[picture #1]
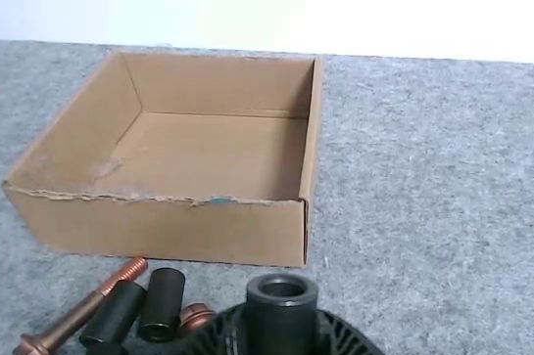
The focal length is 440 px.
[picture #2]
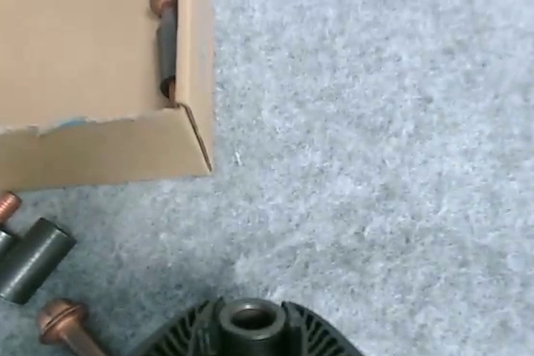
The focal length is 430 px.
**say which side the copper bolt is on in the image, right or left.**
left

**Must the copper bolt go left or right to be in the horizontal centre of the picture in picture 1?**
right

